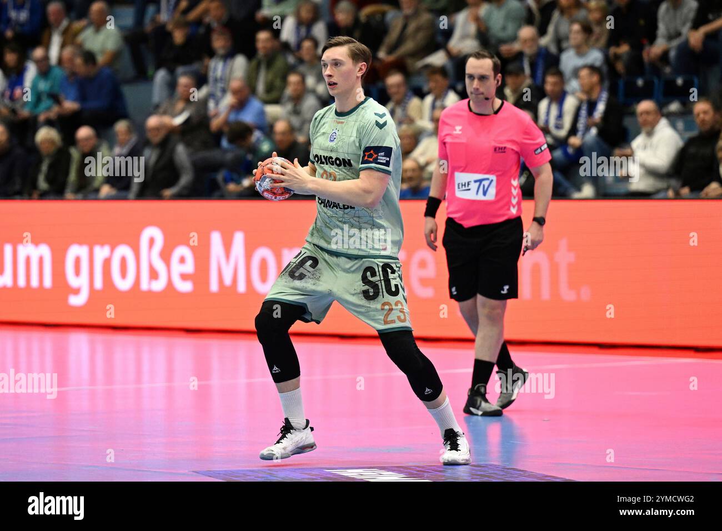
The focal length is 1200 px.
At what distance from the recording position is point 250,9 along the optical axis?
18.8 metres

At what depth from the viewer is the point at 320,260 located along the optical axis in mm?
6625

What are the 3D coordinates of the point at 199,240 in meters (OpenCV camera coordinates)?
(-1.86, -0.29, 13.90)

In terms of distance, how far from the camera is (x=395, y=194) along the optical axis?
6.64 meters

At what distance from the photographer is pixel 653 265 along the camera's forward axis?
39.1ft

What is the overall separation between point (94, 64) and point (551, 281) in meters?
9.40

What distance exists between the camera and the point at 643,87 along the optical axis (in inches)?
585

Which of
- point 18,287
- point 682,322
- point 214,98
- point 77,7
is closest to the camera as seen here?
point 682,322

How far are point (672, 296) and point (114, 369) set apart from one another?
5.40 metres

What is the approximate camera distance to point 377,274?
6.53 m

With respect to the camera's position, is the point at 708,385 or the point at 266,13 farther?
the point at 266,13

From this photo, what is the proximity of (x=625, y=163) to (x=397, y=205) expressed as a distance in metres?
7.65

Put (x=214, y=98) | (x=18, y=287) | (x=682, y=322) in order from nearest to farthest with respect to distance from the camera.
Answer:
(x=682, y=322)
(x=18, y=287)
(x=214, y=98)

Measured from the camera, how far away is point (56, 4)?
2066 cm

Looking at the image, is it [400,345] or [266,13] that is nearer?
[400,345]

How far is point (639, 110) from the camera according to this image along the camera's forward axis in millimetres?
13500

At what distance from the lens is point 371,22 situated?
1753 centimetres

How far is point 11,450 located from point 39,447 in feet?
0.58

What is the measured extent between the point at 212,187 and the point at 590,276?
240 inches

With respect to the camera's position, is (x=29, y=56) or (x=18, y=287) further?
(x=29, y=56)

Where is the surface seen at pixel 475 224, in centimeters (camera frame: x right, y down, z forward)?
(81, -29, 856)

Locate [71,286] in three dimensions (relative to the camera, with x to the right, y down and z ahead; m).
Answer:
(-3.51, 0.25, 14.59)

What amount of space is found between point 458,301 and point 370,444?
6.21 ft
